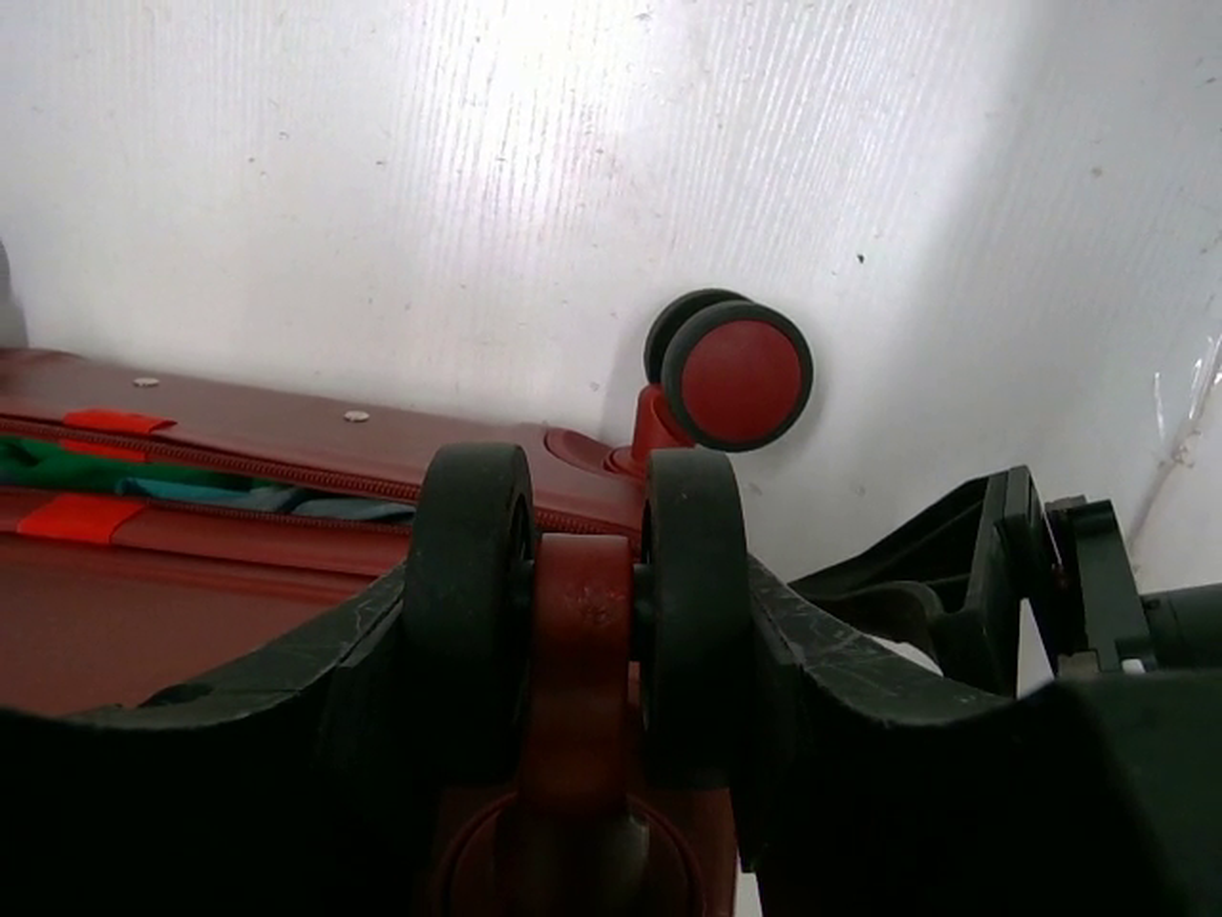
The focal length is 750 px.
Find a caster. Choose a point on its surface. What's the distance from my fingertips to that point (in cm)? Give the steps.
Where the fingertips would meet: at (586, 550), depth: about 14.9 cm
Caster: at (464, 619), depth: about 10.3 cm
Forward = object depth - fingertip depth = 10.3 - 14.9 = -4.6 cm
Right of the fingertips: about -1.5 cm
Down from the fingertips: about 0.5 cm
Total distance = sqrt(forward^2 + right^2 + down^2) = sqrt((-4.6)^2 + (-1.5)^2 + 0.5^2) = 4.9 cm
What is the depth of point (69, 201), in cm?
33.6
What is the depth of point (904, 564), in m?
0.22
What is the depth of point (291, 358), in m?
0.35
